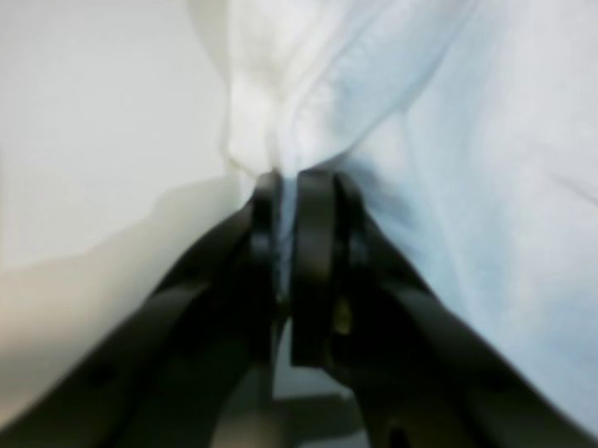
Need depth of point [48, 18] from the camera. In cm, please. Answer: Point [48, 18] sits about 11.2cm away.
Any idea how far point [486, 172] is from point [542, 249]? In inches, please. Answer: ~1.1in
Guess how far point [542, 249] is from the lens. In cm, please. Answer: 13.1cm from the camera.
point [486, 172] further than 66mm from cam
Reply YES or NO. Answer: YES
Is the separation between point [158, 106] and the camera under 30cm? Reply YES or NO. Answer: YES
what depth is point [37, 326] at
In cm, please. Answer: Depth: 11.0cm.
